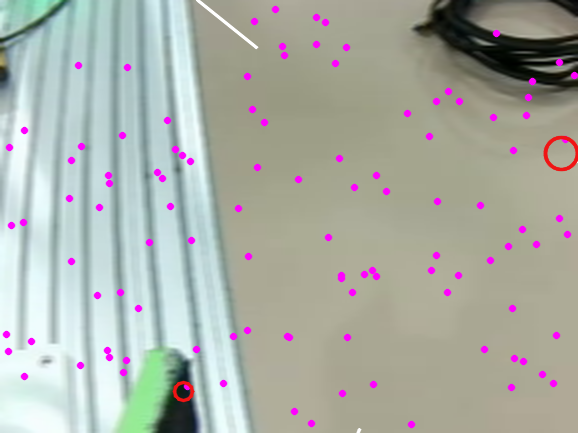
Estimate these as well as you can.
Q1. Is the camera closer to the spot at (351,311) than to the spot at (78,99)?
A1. yes

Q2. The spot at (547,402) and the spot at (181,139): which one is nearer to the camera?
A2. The spot at (547,402) is nearer the lens.

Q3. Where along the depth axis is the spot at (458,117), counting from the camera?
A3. Maybe 0.458 metres.

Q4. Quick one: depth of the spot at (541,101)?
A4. Close to 0.457 metres.

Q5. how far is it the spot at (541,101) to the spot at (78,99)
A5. It's about 0.489 metres.

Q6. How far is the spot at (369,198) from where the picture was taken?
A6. Somewhere near 0.427 metres.

